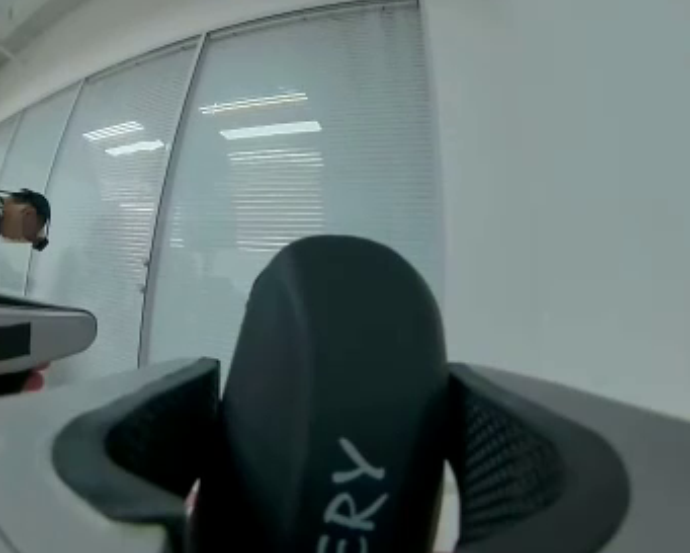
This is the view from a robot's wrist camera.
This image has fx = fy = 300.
sensor-to-point at (241, 213) distance (m): 1.019
spatial distance the point at (104, 391) to the point at (241, 213) (m): 1.025
camera proximity the point at (510, 71) vs the point at (247, 120): point at (510, 71)
measured depth of the point at (429, 217) (m): 0.892
